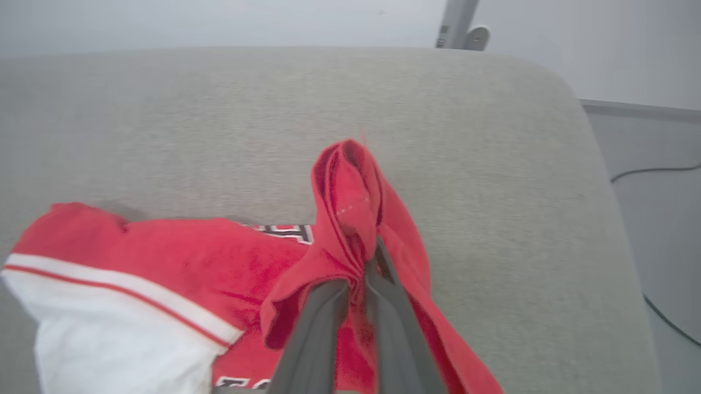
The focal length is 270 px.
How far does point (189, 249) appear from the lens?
187 mm

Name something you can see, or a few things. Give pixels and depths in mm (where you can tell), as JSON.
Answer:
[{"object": "garment", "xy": [181, 257], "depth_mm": 185}, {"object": "dark cable", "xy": [651, 169]}]

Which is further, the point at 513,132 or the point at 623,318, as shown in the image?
the point at 513,132

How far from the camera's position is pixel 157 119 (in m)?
0.29

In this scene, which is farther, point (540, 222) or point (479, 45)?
point (479, 45)

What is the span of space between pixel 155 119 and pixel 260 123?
0.12 meters

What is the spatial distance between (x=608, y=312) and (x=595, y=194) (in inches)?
4.35

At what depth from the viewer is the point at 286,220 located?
0.24 metres

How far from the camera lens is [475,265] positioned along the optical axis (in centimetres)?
22.7

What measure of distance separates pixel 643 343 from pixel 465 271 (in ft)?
0.49

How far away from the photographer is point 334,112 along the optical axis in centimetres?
29.0

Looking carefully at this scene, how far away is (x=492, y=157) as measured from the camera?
0.27 meters

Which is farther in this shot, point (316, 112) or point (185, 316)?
point (316, 112)

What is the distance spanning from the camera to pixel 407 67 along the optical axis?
12.77 inches

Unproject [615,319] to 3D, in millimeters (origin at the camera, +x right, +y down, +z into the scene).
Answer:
(216, 100, 209)

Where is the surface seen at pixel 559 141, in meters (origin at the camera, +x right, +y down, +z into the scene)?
(0.226, -0.059, 0.285)

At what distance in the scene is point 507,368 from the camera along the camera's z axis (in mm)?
195

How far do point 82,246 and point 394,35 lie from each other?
546mm
